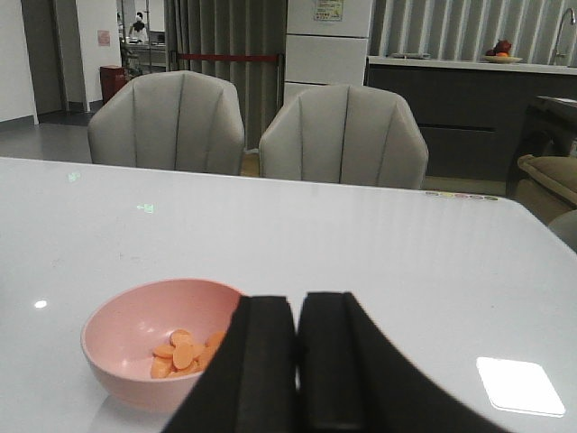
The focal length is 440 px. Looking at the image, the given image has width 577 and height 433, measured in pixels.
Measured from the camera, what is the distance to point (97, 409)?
1.121ft

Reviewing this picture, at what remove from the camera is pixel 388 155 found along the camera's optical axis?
1.278 metres

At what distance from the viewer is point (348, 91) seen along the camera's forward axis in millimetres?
1355

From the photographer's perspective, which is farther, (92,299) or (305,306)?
(92,299)

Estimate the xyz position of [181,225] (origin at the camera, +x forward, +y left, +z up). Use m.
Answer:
(0.683, 0.160, -0.031)

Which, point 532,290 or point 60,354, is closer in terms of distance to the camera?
point 60,354

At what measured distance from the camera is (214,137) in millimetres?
1358

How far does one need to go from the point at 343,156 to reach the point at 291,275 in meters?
0.846

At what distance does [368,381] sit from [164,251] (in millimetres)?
553

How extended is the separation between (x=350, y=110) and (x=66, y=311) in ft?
3.453

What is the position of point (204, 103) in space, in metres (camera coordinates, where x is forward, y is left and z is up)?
(1.391, 0.256, 0.321)

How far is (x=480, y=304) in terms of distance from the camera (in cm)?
51.3

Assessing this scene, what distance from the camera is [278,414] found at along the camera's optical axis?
7.5cm

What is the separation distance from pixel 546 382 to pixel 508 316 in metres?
0.105

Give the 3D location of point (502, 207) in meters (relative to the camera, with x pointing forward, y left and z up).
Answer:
(0.825, -0.400, -0.003)

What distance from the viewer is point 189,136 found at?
1.415 metres

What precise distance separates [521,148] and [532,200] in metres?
0.624

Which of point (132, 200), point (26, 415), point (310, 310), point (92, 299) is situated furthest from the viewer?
point (132, 200)

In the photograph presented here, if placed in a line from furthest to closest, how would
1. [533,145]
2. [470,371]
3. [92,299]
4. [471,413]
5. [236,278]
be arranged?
[533,145], [236,278], [92,299], [470,371], [471,413]

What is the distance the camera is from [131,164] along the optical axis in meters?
1.410

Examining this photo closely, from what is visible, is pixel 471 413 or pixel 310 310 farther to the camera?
pixel 310 310

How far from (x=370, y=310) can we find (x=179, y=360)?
214 mm

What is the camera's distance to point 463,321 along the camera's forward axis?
47.8cm
